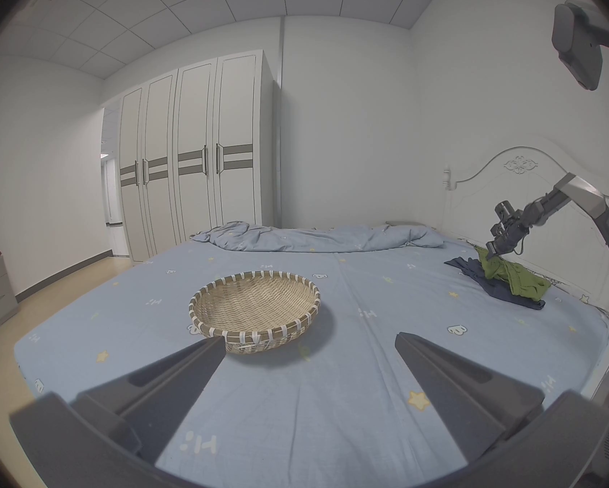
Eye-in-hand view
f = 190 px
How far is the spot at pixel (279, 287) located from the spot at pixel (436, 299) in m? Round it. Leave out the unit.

0.5

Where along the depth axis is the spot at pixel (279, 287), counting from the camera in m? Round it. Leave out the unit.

0.5

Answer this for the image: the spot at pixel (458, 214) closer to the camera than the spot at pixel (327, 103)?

Yes

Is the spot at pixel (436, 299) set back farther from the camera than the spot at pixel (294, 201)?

No

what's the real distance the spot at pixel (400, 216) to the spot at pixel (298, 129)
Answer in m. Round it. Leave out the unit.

1.4

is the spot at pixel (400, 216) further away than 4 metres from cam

No

